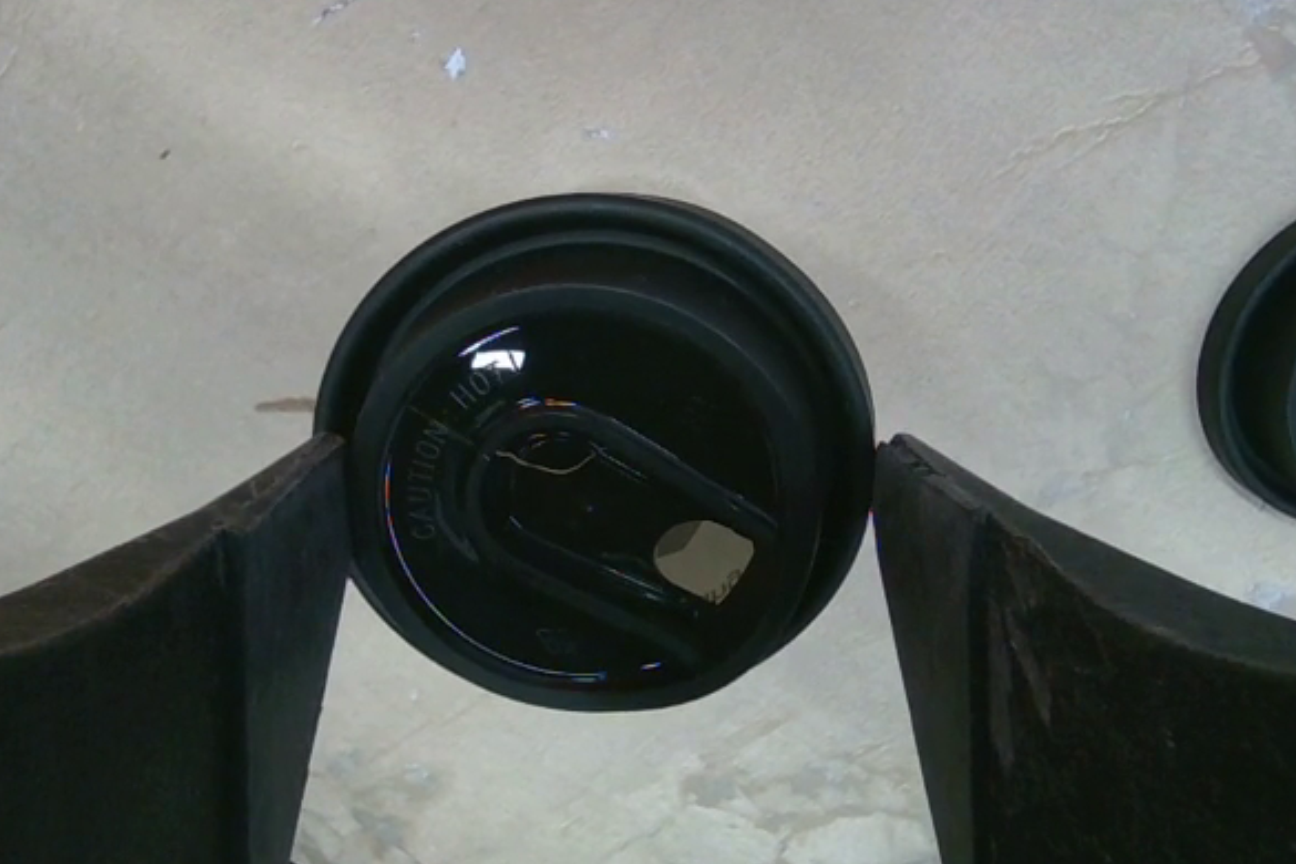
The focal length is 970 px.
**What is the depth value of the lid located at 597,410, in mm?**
136 millimetres

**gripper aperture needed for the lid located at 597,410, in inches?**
3.1 inches

